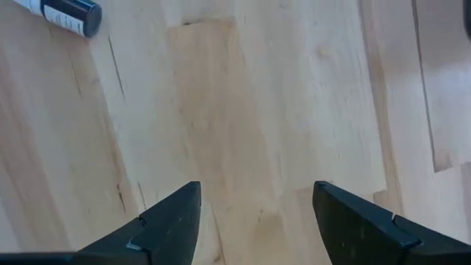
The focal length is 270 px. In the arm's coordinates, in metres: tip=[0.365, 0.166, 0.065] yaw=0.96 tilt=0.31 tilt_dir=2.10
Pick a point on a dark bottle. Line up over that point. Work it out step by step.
Dark bottle: pixel (74, 13)
Spot straight below the gripper: (239, 169)
Gap right in the picture ≈ -0.091 m
Gap up in the picture ≈ 0.086 m
Picture right, in the arm's axes = (cos(yaw), sin(yaw)) = (cos(0.96), sin(0.96)) = (0.574, 0.819)
Picture up, in the arm's axes = (-sin(yaw), cos(yaw)) = (-0.819, 0.574)
Move = gap right × picture right + gap up × picture up = -0.091 × (0.574, 0.819) + 0.086 × (-0.819, 0.574) = (-0.123, -0.025) m
New position = tip + move = (0.365, 0.166) + (-0.123, -0.025) = (0.242, 0.141) m
Distance to move = √((-0.123)² + (-0.025)²) = 0.126 m
Already lined up (within 0.02 m)? 0.126 ≥ 0.02, so no
